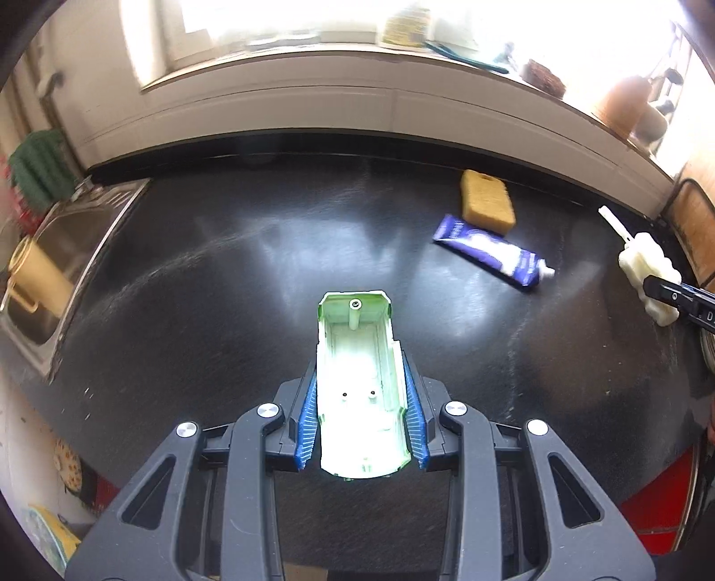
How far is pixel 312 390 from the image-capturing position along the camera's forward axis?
3.76 inches

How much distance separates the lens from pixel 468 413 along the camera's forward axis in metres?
0.07

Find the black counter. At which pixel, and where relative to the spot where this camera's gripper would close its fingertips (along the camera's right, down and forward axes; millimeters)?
(223, 291), offset (-140, -34, 131)

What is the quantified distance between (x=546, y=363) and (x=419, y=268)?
0.17 meters

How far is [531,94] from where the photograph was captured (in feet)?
0.87

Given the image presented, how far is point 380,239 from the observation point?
303 mm

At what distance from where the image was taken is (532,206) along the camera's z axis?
14.21 inches

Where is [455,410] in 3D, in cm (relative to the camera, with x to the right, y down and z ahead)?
(3.0, 3.7, 7.6)

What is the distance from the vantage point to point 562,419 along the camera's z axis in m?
0.20

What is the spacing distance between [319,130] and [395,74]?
146 mm

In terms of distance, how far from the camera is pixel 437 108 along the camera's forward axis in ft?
1.07

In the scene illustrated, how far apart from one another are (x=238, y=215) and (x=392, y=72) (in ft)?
0.94

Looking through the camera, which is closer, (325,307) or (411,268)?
(325,307)

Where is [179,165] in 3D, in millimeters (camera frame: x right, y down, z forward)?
(-336, -235, 399)

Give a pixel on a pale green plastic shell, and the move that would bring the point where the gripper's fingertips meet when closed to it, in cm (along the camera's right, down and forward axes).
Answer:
[357,384], offset (0.0, 0.3, -2.4)

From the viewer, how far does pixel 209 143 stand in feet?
1.25

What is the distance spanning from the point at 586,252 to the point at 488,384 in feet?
0.98

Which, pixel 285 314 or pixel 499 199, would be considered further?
pixel 499 199
